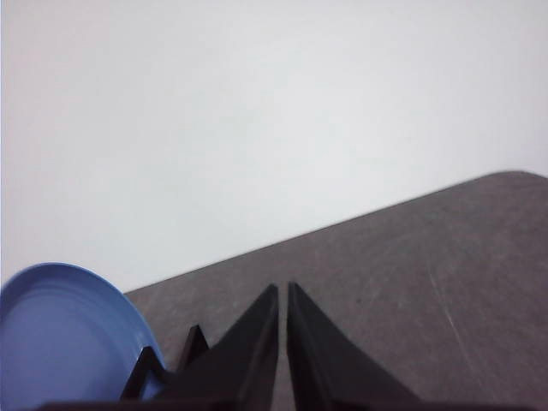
fingers to the blue plate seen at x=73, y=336 how far
Use cm. Use a full sentence.
The Euclidean distance from the gripper fingertips to the blue plate is 33.5 centimeters.

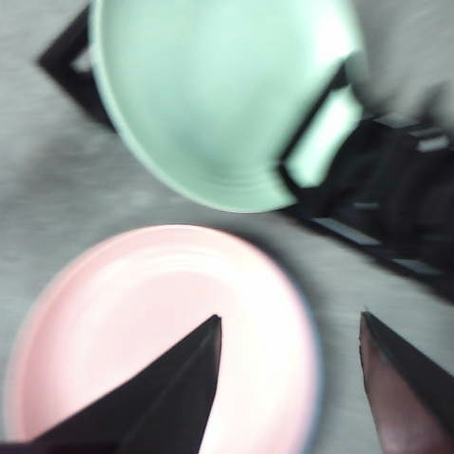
fingers to the green plate seen at x=208, y=82 how far
Use cm. Use a full sentence.
The Euclidean distance from the gripper fingertips to the green plate seen at x=208, y=82 is 23.0 centimeters.

